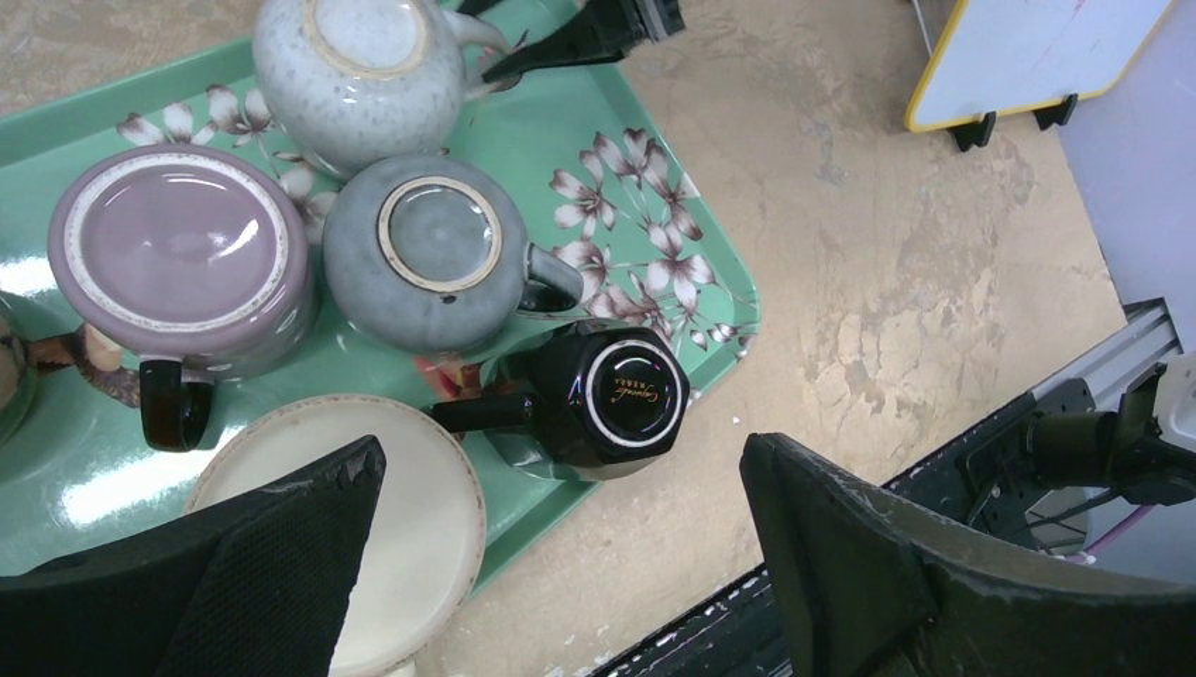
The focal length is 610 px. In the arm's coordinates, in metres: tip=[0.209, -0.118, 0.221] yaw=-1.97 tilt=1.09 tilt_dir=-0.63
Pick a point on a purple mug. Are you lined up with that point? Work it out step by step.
Purple mug: pixel (181, 260)
Spot straight below the gripper: (438, 459)
Gap right in the picture ~ -0.113 m
Gap up in the picture ~ 0.071 m
Picture right, in the arm's axes = (cos(yaw), sin(yaw)) = (cos(-1.97), sin(-1.97)) = (-0.389, -0.921)
Picture up, in the arm's axes = (-sin(yaw), cos(yaw)) = (0.921, -0.389)
Move = gap right * picture right + gap up * picture up = -0.113 * (-0.389, -0.921) + 0.071 * (0.921, -0.389) = (0.109, 0.076) m
New position = tip + move = (0.209, -0.118) + (0.109, 0.076) = (0.318, -0.042) m
Distance to move = sqrt(0.109**2 + 0.076**2) = 0.133 m
Lined up (within 0.02 m)? 0.133 >= 0.02, so no
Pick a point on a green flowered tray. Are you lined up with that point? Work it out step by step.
Green flowered tray: pixel (559, 134)
Spot straight below the gripper: (438, 459)
Gap right in the picture ~ 0.063 m
Gap up in the picture ~ 0.210 m
Picture right, in the arm's axes = (cos(yaw), sin(yaw)) = (cos(-1.97), sin(-1.97)) = (-0.389, -0.921)
Picture up, in the arm's axes = (-sin(yaw), cos(yaw)) = (0.921, -0.389)
Move = gap right * picture right + gap up * picture up = 0.063 * (-0.389, -0.921) + 0.210 * (0.921, -0.389) = (0.169, -0.140) m
New position = tip + move = (0.209, -0.118) + (0.169, -0.140) = (0.378, -0.258) m
Distance to move = sqrt(0.169**2 + (-0.140)**2) = 0.219 m
Lined up (within 0.02 m)? 0.219 >= 0.02, so no
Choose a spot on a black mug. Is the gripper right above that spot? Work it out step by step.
Black mug: pixel (578, 415)
Spot straight below the gripper: (438, 459)
Gap right in the picture ~ 0.040 m
Gap up in the picture ~ 0.018 m
Picture right, in the arm's axes = (cos(yaw), sin(yaw)) = (cos(-1.97), sin(-1.97)) = (-0.389, -0.921)
Picture up, in the arm's axes = (-sin(yaw), cos(yaw)) = (0.921, -0.389)
Move = gap right * picture right + gap up * picture up = 0.040 * (-0.389, -0.921) + 0.018 * (0.921, -0.389) = (0.001, -0.044) m
New position = tip + move = (0.209, -0.118) + (0.001, -0.044) = (0.210, -0.162) m
Distance to move = sqrt(0.001**2 + (-0.044)**2) = 0.044 m
Lined up (within 0.02 m)? 0.044 >= 0.02, so no
